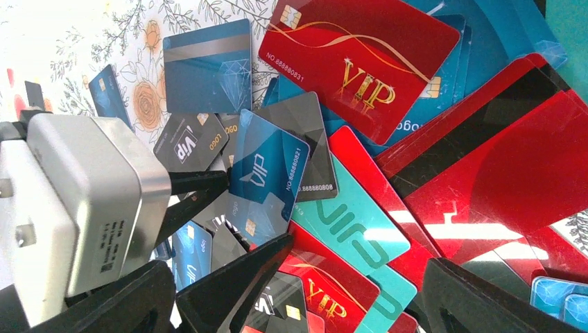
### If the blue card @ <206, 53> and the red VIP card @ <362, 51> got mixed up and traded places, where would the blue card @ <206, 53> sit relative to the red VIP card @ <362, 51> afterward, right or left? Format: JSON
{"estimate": "right"}

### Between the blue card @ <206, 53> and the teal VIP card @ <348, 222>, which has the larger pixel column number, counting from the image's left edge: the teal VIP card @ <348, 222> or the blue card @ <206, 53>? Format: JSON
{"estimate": "the teal VIP card"}

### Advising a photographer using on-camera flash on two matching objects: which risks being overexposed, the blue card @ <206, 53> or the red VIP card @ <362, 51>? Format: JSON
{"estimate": "the red VIP card"}

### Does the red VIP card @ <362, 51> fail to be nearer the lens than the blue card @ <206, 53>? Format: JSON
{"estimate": "no"}

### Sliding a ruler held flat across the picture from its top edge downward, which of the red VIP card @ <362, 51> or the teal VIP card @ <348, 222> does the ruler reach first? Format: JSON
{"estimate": "the red VIP card"}

